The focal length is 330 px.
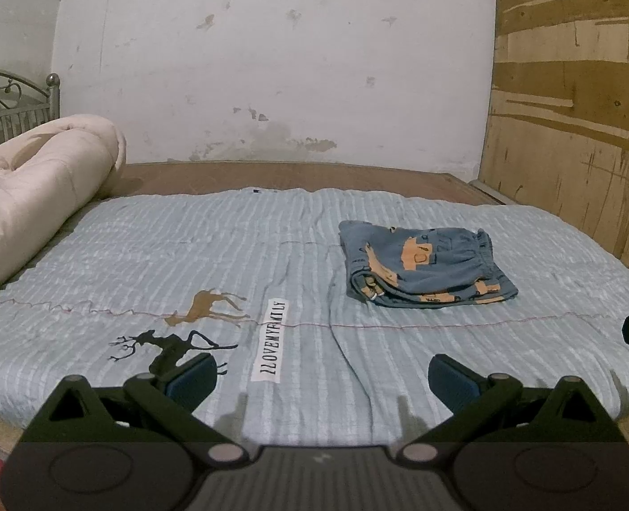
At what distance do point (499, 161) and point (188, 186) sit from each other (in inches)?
52.25

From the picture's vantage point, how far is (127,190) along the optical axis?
1026mm

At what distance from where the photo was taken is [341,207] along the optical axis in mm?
672

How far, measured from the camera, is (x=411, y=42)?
4.200 ft

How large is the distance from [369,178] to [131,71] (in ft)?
4.280

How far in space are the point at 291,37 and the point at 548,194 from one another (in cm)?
126.7

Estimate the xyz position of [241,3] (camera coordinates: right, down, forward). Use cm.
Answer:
(-34.8, -118.0, 119.1)

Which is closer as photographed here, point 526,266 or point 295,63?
point 526,266

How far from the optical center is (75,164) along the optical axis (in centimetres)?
57.7

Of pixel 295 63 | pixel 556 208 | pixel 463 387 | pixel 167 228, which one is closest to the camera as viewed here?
pixel 463 387

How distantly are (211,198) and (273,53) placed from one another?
3.271 feet

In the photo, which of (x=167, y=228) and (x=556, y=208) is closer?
(x=167, y=228)

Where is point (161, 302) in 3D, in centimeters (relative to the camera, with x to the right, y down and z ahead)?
(-17.0, 5.1, 33.9)

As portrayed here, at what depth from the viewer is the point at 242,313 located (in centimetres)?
32.6

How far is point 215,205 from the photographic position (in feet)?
2.195

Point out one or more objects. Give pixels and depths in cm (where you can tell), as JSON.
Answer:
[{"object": "pale blue striped quilt", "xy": [275, 253], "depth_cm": 47.9}, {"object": "rolled cream duvet", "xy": [30, 199]}, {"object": "plywood panel", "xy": [589, 123], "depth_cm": 72.8}, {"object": "metal headboard", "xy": [8, 105]}, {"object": "white wall", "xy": [275, 56], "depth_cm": 132.1}, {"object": "pants", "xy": [425, 263], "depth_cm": 41.0}]

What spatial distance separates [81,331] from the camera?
0.276m

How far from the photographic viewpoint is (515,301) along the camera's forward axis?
36.5cm
